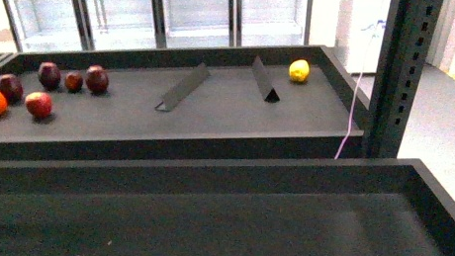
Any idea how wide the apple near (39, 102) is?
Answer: 7.4cm.
